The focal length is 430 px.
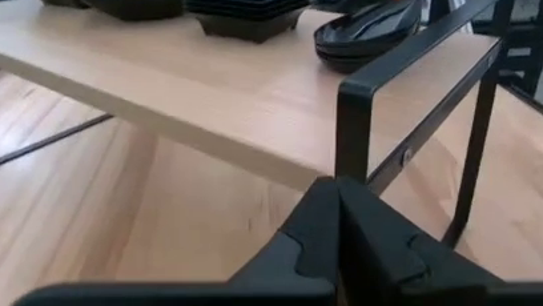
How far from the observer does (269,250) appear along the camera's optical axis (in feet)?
0.230

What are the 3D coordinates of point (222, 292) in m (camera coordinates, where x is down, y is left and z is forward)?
(0.011, 0.004, 0.036)

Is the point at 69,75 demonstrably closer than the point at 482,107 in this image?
Yes

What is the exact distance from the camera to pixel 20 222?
36.3 centimetres

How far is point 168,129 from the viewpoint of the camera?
18.1 cm

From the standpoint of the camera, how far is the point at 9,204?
1.263ft

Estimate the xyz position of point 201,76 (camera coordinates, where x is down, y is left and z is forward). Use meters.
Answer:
(-0.038, 0.034, 0.215)

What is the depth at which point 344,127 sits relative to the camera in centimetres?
12.1

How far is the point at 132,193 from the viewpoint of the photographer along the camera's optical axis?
393 millimetres

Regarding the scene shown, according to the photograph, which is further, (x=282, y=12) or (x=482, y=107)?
(x=482, y=107)

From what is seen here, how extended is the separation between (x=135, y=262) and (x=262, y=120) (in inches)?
7.68

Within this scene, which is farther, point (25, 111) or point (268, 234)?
point (25, 111)

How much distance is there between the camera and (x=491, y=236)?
1.051 feet

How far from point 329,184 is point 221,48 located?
0.568 feet

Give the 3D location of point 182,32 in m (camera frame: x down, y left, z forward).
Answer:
(-0.080, 0.059, 0.286)

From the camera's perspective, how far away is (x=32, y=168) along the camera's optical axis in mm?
432

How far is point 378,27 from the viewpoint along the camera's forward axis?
0.689 feet

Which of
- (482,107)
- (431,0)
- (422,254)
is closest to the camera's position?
(422,254)

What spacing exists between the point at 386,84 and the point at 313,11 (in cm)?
22.0

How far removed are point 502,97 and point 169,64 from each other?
1.535ft

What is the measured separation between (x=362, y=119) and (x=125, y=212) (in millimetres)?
298

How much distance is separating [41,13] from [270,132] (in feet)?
0.897

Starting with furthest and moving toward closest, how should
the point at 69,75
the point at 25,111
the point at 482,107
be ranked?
the point at 25,111 → the point at 482,107 → the point at 69,75
